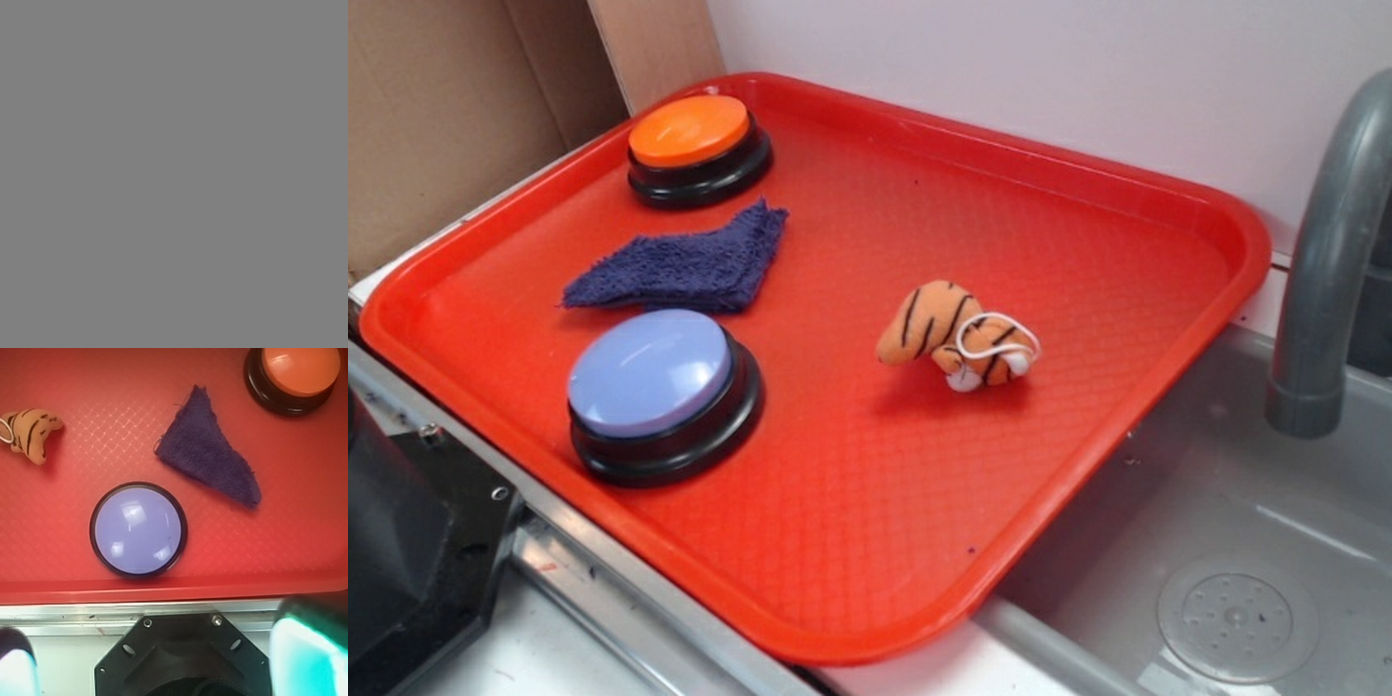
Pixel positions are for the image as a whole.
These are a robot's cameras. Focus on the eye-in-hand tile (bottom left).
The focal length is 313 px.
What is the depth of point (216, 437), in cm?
28.2
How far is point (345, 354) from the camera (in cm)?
30.3
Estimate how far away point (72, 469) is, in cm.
29.4
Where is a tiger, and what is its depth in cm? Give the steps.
Pixel: (29, 431)
Opposite edges: (11, 449), (31, 409)
Size in the image = √((31 - 11)² + (449 - 409)²) = 45 px
Real size ≈ 4.1 cm
Distance = focal length · real size / size in the image = 313 · 4.1 / 45 = 28.5 cm
